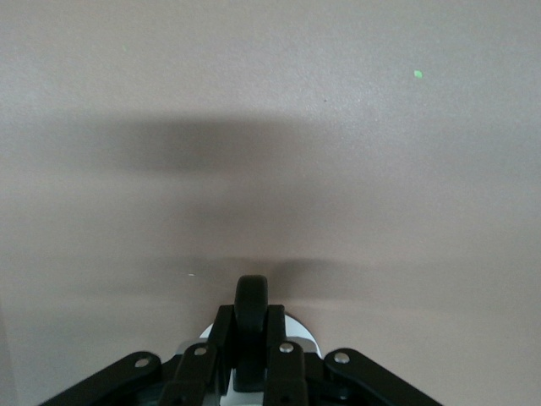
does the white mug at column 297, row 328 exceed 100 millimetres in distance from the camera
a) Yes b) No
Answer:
a)
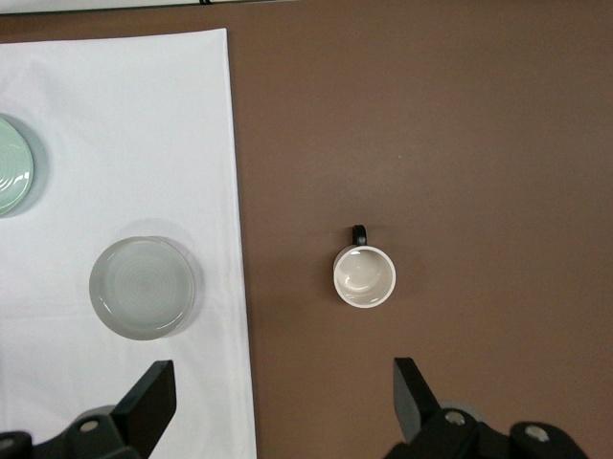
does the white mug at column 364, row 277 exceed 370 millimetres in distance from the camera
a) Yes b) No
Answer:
a)
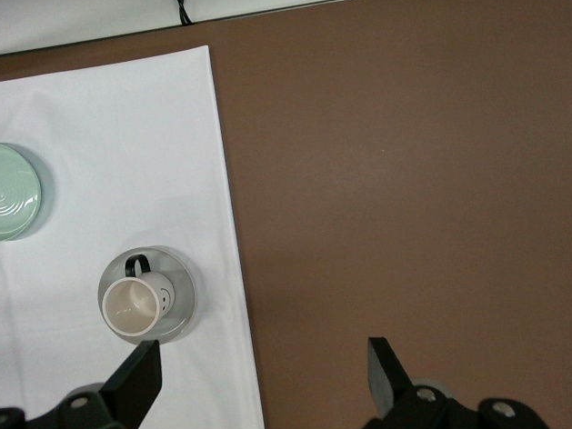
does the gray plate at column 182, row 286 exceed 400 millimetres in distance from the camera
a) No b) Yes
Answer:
b)
